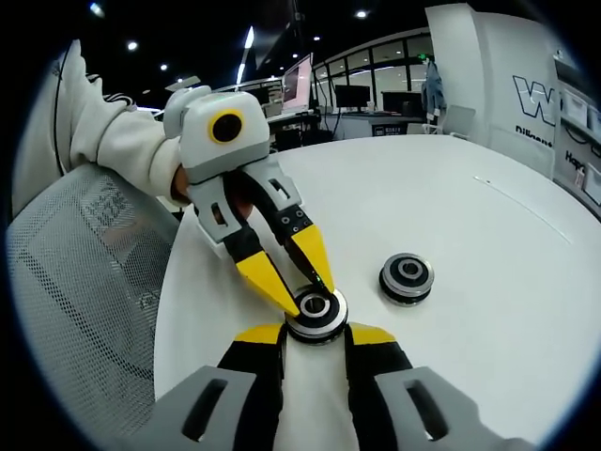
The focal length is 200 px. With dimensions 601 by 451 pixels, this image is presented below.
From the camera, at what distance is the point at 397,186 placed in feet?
0.985

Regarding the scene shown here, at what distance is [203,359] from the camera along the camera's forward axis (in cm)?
11.0

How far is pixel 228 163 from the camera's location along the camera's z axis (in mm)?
131

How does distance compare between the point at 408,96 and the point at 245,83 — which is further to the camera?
the point at 245,83

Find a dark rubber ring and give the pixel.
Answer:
[316, 321]

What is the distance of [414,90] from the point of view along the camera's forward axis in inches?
99.21

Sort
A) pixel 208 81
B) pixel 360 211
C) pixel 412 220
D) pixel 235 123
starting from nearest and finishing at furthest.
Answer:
pixel 235 123, pixel 412 220, pixel 360 211, pixel 208 81

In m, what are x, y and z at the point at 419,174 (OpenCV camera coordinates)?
(0.217, -0.112, 0.338)

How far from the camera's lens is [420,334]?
0.362 feet

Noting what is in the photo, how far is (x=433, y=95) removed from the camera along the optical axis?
1.531m

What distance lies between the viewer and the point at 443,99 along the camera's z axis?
151.3 cm

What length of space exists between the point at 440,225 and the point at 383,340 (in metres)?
0.183

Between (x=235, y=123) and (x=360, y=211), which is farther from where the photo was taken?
(x=360, y=211)

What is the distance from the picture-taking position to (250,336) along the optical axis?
0.288 feet

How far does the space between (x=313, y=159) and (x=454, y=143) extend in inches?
25.66

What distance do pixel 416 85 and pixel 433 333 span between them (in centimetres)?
394.7

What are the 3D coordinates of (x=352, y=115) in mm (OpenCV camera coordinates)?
(515, -1375, 2038)

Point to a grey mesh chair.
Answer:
[84, 264]

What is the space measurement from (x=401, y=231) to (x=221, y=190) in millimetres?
185
